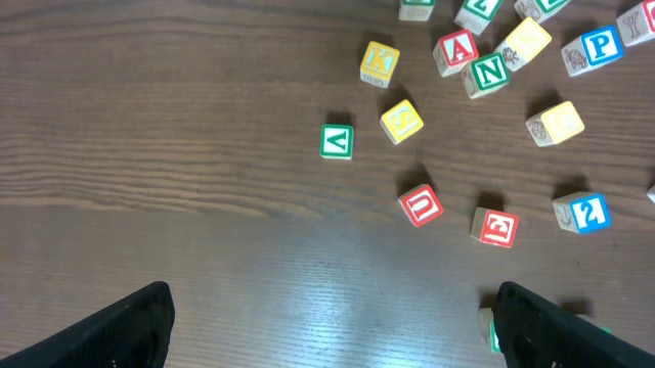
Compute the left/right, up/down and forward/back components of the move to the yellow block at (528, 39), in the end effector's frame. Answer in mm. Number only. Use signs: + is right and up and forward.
+181, +59, +258
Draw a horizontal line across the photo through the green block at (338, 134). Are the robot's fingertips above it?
No.
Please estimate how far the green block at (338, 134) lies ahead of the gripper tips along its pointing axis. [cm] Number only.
23.6
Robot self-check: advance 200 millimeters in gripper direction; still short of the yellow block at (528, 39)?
Yes.
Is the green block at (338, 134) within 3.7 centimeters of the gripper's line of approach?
Yes.
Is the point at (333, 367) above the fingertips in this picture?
No.
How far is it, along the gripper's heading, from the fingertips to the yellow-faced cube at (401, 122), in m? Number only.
0.236
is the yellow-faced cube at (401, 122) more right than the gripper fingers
Yes.
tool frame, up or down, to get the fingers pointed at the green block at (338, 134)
down
